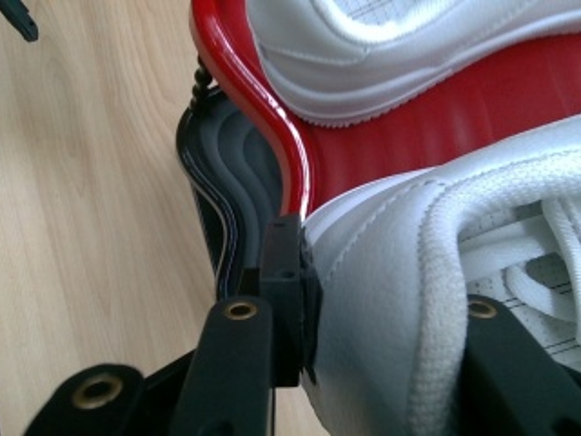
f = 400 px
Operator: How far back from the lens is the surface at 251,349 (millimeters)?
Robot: approx. 64mm
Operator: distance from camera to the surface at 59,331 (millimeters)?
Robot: approx. 437mm
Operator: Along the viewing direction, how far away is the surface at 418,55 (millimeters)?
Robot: approx. 147mm
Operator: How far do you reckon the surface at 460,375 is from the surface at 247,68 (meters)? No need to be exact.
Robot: approx. 0.19m
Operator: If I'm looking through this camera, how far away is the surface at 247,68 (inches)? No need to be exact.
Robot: approx. 8in
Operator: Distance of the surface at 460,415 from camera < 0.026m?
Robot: nope
